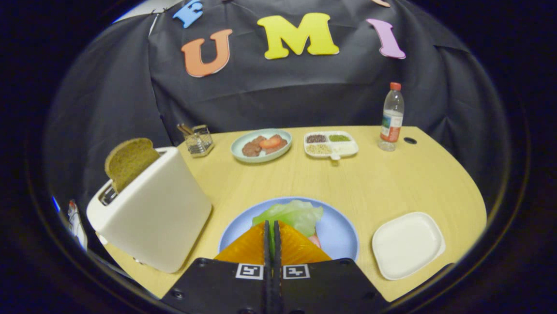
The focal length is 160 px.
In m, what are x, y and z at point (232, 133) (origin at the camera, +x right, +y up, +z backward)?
(-0.219, 0.129, -0.705)

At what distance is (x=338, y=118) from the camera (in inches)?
27.52

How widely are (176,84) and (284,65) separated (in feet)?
1.987

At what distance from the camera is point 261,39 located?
524 millimetres

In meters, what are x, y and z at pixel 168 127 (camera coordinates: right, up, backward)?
(-0.681, 0.209, -0.772)

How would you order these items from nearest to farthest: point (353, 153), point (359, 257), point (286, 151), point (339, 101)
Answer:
point (359, 257) → point (353, 153) → point (286, 151) → point (339, 101)

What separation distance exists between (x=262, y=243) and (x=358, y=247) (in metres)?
0.147

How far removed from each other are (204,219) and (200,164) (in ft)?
0.909

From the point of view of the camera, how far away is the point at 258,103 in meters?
0.700

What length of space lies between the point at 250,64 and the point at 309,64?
0.908 feet

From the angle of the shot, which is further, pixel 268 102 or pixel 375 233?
pixel 268 102

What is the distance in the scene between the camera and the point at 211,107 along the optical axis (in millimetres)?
721

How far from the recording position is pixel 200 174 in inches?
16.50

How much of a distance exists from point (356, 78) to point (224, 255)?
80.0 centimetres

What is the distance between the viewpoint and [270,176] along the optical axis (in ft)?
1.234

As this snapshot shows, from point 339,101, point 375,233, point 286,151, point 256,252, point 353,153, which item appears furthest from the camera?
point 339,101

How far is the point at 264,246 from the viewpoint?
9.0 cm

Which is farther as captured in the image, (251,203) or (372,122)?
(372,122)

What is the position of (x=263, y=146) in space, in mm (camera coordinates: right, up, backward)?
(-45, 37, -481)

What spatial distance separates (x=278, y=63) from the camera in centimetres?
59.2

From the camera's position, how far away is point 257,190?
334mm

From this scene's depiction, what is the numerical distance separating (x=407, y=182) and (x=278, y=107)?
0.628m

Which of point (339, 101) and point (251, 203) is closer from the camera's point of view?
point (251, 203)
